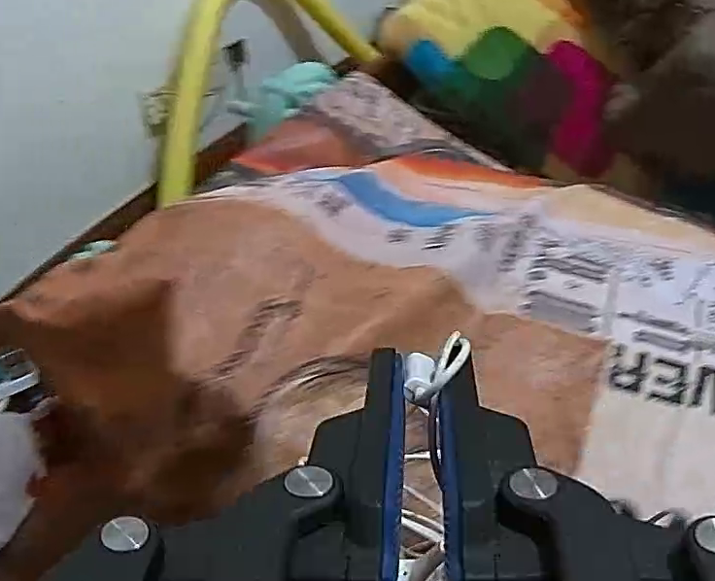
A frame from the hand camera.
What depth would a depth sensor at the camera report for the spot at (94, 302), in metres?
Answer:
0.407 m
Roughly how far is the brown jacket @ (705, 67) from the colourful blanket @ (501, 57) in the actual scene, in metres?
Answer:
0.316 m
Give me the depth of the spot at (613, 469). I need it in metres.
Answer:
0.334 m
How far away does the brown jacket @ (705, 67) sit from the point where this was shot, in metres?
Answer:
0.441 m
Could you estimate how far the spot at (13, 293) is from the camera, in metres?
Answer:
1.031 m
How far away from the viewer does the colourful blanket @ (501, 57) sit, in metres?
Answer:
0.711 m
